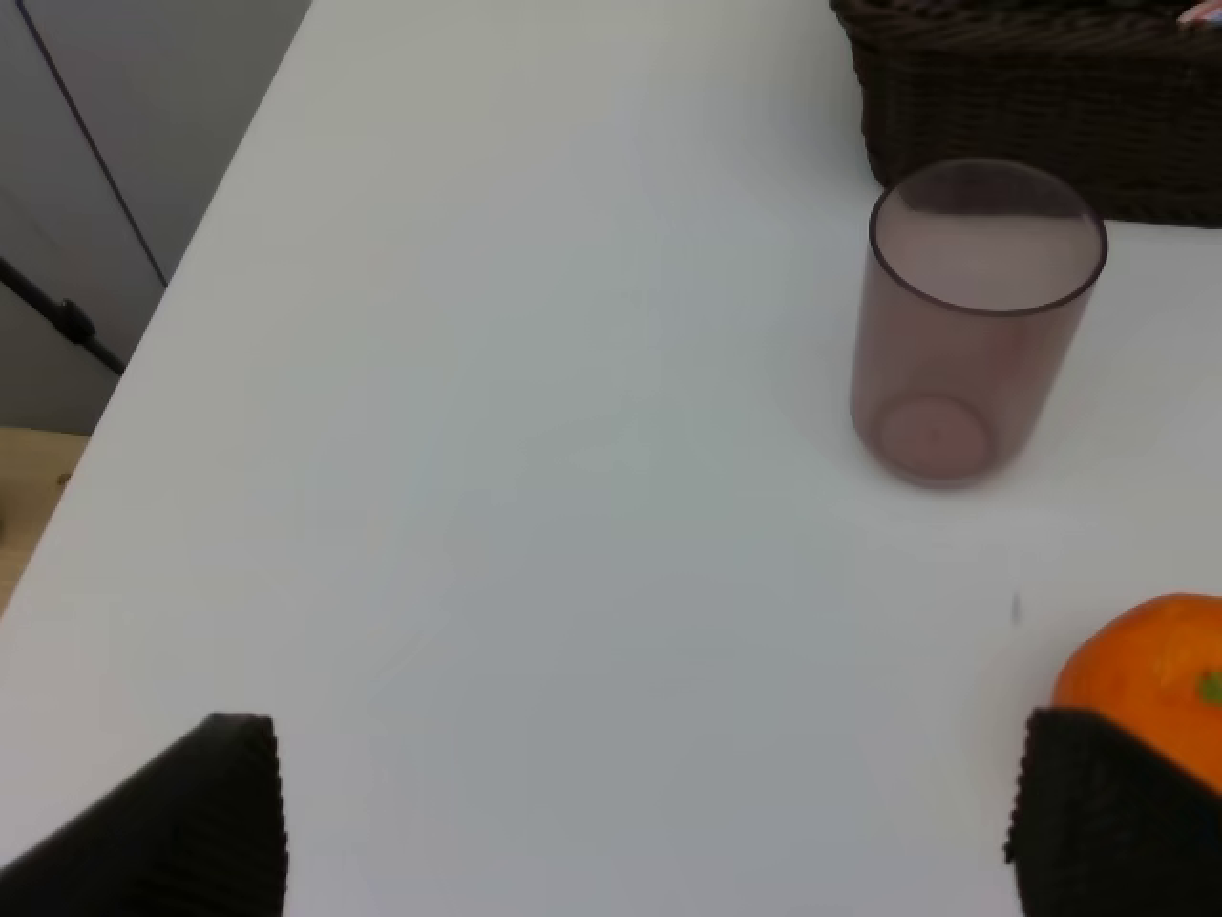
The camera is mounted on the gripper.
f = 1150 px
For a two-finger grasp, how wide is the cup at (978, 318), in mm? Roughly is fine.
68 mm.

How much is the distance from the orange at (1148, 681) to the cup at (978, 318), in mm? Roughly is fine.
111 mm.

What length does the cup at (978, 318) have, in mm? Roughly is fine.
112 mm.

